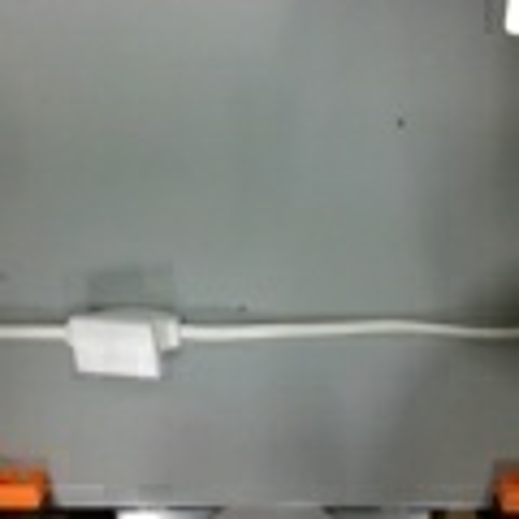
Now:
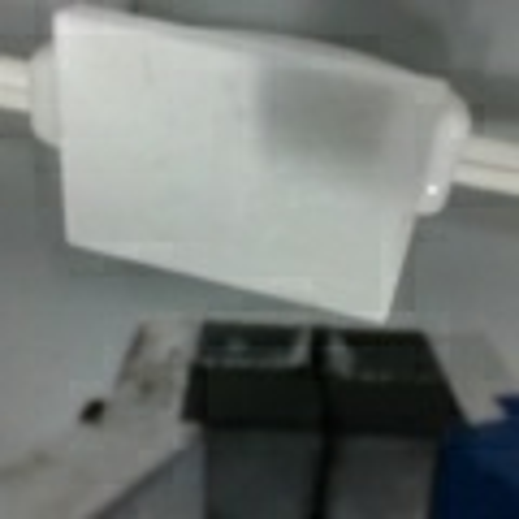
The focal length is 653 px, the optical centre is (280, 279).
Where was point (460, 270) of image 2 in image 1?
[203, 361]
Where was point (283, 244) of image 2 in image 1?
[128, 362]
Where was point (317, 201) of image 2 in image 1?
[133, 350]
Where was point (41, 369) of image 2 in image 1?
[76, 420]
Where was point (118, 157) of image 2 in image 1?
[85, 348]
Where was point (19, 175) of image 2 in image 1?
[63, 355]
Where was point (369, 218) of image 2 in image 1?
[146, 352]
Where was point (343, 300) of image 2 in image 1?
[146, 374]
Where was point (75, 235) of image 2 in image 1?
[78, 368]
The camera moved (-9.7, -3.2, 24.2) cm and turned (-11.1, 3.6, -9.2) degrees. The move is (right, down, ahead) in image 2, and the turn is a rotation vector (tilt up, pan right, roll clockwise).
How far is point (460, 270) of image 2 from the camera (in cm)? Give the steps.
Same point in image 1: (203, 361)
Lens distortion: small
Without the rotation = (203, 361) rotated by (11.1, -3.6, 9.2) degrees = (159, 218)
Disparity in x = 159 - 460 = -301 px
Pixels from centre = 159 - 280 = -121 px
Depth = (focal length * move right - pixels from centre * move ahead) / disparity = (653 * (-9.7) - (-121) * 24.2) / (-301) = (-6334.1 - (-2928.2)) / (-301) = -3405.9 / (-301) = 11.3 cm
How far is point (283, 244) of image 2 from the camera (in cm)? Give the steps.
Same point in image 1: (128, 362)
Lens distortion: small
Without the rotation = (128, 362) rotated by (11.1, -3.6, 9.2) degrees = (83, 207)
Disparity in x = 83 - 283 = -200 px
Pixels from centre = 83 - 280 = -197 px
Depth = (focal length * move right - pixels from centre * move ahead) / disparity = (653 * (-9.7) - (-197) * 24.2) / (-200) = (-6334.1 - (-4767.4)) / (-200) = -1566.7 / (-200) = 7.8 cm
